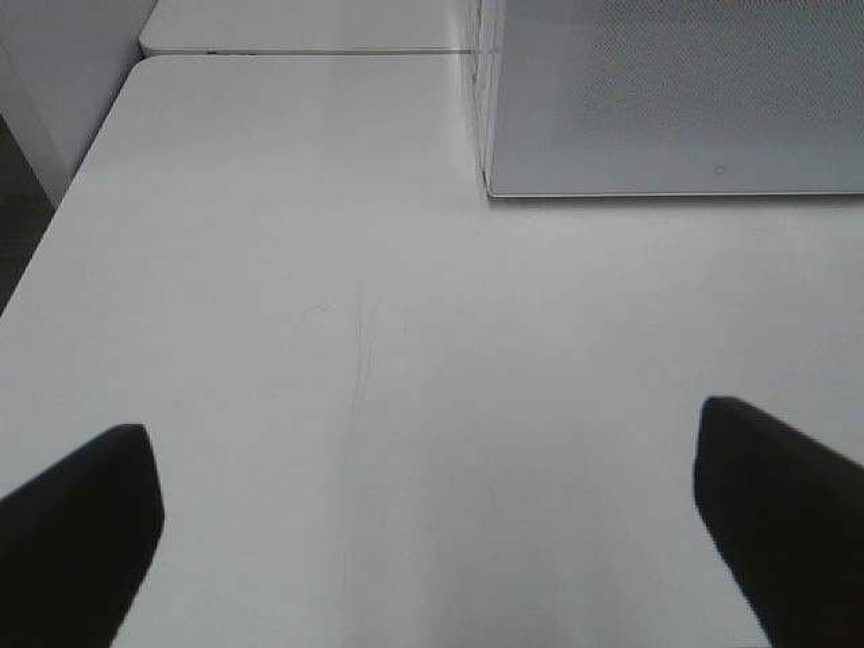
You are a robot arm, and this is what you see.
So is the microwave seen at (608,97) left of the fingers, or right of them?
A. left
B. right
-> B
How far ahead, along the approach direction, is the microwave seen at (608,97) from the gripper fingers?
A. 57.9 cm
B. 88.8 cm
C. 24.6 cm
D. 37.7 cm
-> D
